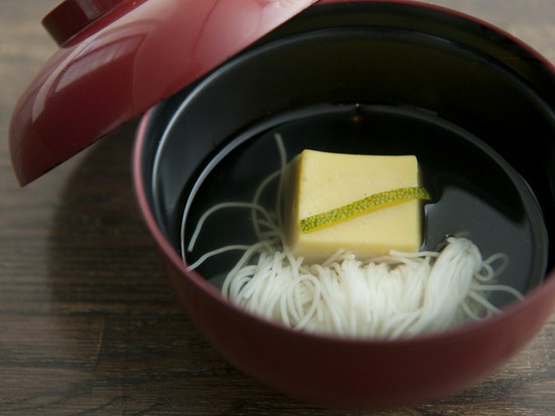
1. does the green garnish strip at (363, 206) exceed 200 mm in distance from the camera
yep
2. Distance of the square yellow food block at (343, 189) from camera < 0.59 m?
yep
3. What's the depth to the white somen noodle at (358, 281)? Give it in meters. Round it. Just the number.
0.29
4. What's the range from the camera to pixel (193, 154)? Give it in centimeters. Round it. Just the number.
32
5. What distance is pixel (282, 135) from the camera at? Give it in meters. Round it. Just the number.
0.33
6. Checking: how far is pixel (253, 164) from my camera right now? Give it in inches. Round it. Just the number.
13
